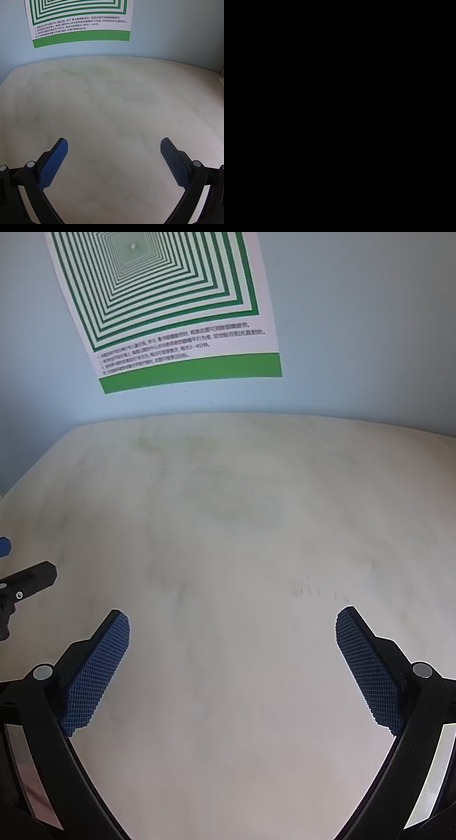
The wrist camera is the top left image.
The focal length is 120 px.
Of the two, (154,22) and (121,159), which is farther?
(154,22)

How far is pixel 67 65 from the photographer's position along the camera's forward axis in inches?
17.26

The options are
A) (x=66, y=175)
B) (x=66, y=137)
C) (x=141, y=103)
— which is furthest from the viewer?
(x=141, y=103)

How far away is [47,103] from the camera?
1.026 ft

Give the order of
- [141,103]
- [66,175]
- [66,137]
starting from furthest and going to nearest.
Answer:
[141,103] > [66,137] > [66,175]

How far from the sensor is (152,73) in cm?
41.0

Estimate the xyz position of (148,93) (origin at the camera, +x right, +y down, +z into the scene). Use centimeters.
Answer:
(11.4, -6.0, 34.7)

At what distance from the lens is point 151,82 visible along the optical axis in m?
0.380

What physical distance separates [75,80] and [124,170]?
31.9 cm

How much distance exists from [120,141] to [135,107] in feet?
0.349

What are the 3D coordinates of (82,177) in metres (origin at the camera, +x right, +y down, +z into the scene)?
(-0.058, 0.130, 0.199)

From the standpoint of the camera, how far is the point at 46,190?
0.559 feet

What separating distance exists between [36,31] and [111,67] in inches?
15.63

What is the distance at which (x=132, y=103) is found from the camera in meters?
0.319

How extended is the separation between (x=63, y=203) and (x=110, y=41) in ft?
1.838

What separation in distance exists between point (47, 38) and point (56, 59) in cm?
12.4

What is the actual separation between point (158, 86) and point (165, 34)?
26.7 cm

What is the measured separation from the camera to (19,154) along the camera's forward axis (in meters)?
0.210

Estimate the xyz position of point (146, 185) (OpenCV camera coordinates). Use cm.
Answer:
(6.9, 14.8, 19.1)

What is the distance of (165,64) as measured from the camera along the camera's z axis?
0.463 meters

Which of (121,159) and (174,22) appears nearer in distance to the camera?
(121,159)

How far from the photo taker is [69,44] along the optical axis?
43.1 cm

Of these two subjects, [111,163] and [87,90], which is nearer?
[111,163]
